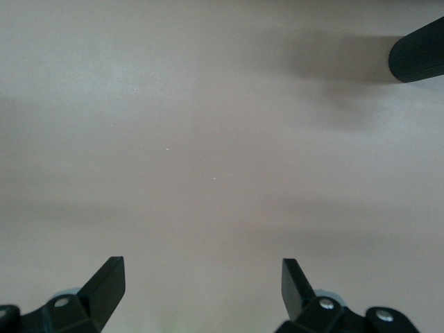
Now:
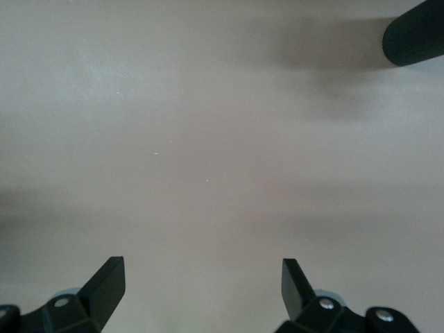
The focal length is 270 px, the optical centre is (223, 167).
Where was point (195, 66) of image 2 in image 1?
[211, 68]
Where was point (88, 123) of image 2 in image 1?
[104, 116]
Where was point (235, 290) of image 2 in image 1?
[233, 287]
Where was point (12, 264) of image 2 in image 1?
[19, 247]
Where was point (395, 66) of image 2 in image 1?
[399, 82]
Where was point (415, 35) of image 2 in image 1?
[419, 53]
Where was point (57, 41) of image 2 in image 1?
[82, 36]
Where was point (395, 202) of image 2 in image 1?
[393, 212]
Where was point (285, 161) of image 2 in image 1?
[290, 165]
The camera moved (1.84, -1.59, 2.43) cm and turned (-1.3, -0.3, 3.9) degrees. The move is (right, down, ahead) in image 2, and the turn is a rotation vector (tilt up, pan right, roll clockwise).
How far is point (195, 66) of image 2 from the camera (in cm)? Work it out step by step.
In image 1: (211, 68)
Lens distortion: small
Without the rotation = (211, 68) rotated by (1.3, 0.3, -3.9) degrees = (205, 62)
Disparity in x = 205 - 195 = 10 px
Pixels from centre = 205 - 223 = -18 px
Depth = (focal length * move right - pixels from centre * move ahead) / disparity = (270 * 1.84 - (-18) * 2.43) / 10 = (496.8 - (-43.74)) / 10 = 540.54 / 10 = 54.1 cm
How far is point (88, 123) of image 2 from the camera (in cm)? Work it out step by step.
In image 1: (104, 116)
Lens distortion: small
Without the rotation = (104, 116) rotated by (1.3, 0.3, -3.9) degrees = (102, 118)
Disparity in x = 102 - 88 = 14 px
Pixels from centre = 102 - 223 = -121 px
Depth = (focal length * move right - pixels from centre * move ahead) / disparity = (270 * 1.84 - (-121) * 2.43) / 14 = (496.8 - (-294.03)) / 14 = 790.83 / 14 = 56.5 cm
